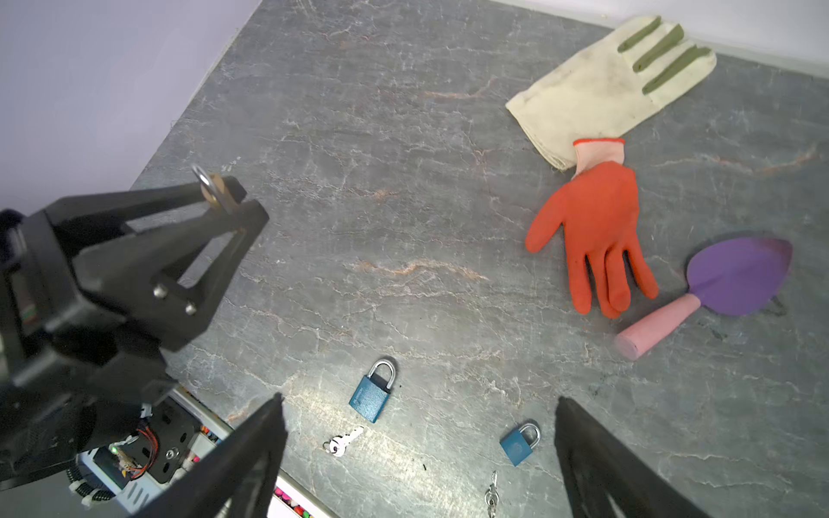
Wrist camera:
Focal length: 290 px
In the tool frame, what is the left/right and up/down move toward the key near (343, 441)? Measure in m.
left: 0.086 m / down: 0.255 m
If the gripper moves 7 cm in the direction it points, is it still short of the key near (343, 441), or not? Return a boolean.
true
